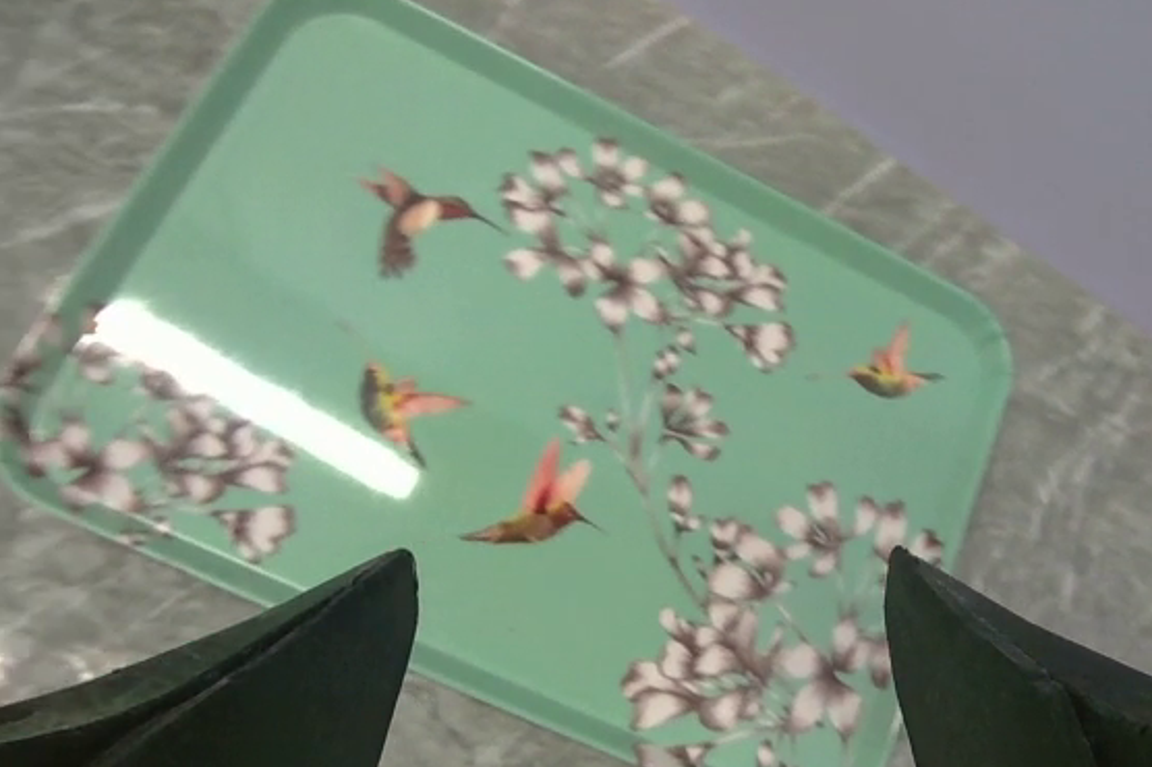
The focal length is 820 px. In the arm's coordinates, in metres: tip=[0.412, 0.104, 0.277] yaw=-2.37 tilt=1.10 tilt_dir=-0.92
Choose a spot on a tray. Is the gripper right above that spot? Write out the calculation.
Tray: pixel (651, 411)
Where the gripper would land: (555, 618)
Error right in the picture ~ 0.047 m
Error up in the picture ~ 0.107 m
Picture right, in the arm's axes = (cos(yaw), sin(yaw)) = (cos(-2.37), sin(-2.37)) = (-0.717, -0.697)
Picture up, in the arm's axes = (-sin(yaw), cos(yaw)) = (0.697, -0.717)
Move = error right * picture right + error up * picture up = 0.047 * (-0.717, -0.697) + 0.107 * (0.697, -0.717) = (0.041, -0.109) m
Target = tip + move = (0.412, 0.104) + (0.041, -0.109) = (0.453, -0.005) m
Distance to move = sqrt(0.041**2 + (-0.109)**2) = 0.116 m
Lined up (within 0.02 m)? 0.116 >= 0.02, so no
